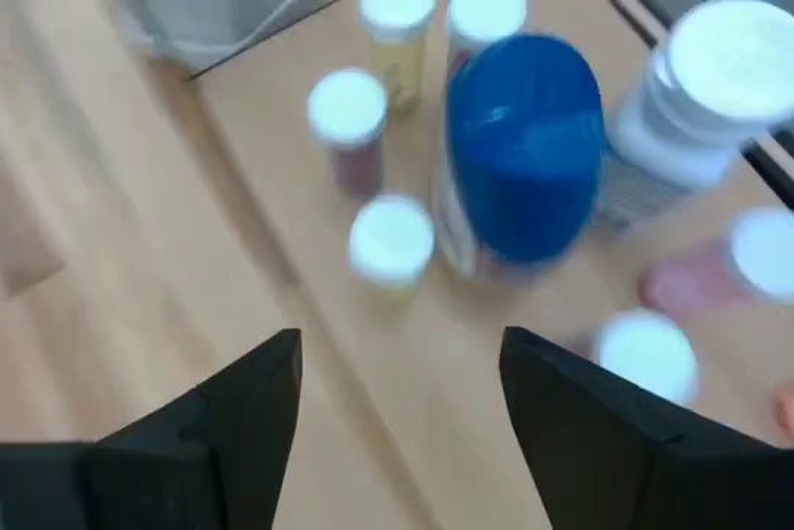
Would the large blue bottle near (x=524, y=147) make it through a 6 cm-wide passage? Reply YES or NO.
YES.
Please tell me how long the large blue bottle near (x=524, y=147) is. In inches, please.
Approximately 2.5 in.
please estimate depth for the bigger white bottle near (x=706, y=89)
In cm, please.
Approximately 12.6 cm.
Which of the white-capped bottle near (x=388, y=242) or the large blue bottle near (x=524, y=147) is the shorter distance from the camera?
The large blue bottle.
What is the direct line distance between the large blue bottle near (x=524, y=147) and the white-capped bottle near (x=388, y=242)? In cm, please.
Approximately 4.9 cm.
